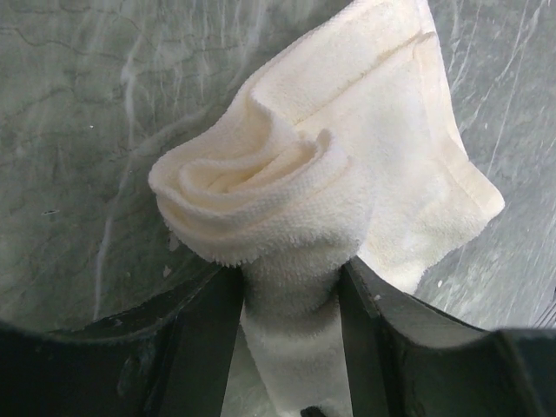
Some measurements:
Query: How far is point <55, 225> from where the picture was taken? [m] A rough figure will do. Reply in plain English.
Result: Point <55, 225> appears at a camera distance of 0.11 m.
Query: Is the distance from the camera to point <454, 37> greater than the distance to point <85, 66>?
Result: yes
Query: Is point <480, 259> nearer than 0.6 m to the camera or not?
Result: yes
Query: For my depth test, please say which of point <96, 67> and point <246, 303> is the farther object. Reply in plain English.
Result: Out of point <96, 67> and point <246, 303>, the one further from the camera is point <246, 303>.
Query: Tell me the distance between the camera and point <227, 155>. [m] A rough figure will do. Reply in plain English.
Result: From the look of it, point <227, 155> is 0.13 m from the camera.
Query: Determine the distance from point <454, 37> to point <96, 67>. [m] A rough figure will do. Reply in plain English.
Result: Between point <454, 37> and point <96, 67>, the distance is 0.21 m.
